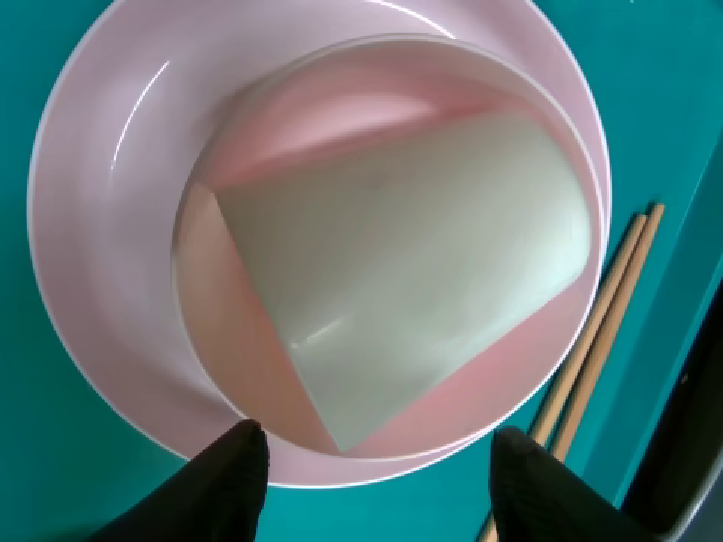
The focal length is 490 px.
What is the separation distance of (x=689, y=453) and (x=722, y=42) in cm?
17.5

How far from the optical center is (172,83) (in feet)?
0.485

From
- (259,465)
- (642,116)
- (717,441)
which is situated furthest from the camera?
(717,441)

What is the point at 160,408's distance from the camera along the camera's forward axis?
16.8cm

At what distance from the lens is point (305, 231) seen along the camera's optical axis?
0.353 ft

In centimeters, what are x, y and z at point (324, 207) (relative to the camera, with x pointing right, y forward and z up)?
(-0.8, 11.0, 1.4)

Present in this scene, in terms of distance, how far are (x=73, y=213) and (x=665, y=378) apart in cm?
23.7

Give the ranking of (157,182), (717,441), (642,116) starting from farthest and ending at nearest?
1. (717,441)
2. (642,116)
3. (157,182)

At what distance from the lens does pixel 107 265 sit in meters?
0.157

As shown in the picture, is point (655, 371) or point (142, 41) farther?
point (655, 371)

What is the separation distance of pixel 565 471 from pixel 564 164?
0.254 feet

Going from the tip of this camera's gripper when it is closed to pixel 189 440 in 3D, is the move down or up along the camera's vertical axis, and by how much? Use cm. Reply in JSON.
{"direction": "down", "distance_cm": 2.5}

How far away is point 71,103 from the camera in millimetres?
136

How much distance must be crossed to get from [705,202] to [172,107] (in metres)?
0.206

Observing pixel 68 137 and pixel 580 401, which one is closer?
pixel 68 137

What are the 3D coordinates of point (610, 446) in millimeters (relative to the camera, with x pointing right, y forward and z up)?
(118, 226, -83)

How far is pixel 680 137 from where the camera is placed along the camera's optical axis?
188mm

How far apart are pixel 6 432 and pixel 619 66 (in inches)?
10.26

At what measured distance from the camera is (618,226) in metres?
0.196

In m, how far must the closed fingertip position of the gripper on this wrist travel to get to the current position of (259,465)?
0.022

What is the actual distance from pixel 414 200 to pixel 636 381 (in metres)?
0.169

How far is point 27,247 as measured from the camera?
16.4 cm

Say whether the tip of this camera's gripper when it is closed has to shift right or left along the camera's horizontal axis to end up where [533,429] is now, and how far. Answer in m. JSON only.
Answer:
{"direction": "right", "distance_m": 0.076}

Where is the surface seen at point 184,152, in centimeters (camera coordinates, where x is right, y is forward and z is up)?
(-5.6, 15.7, 3.7)

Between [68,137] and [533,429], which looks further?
[533,429]

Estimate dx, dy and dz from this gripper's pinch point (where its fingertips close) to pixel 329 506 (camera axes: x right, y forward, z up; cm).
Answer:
(-1.7, 12.1, -7.0)

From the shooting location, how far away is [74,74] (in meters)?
0.132
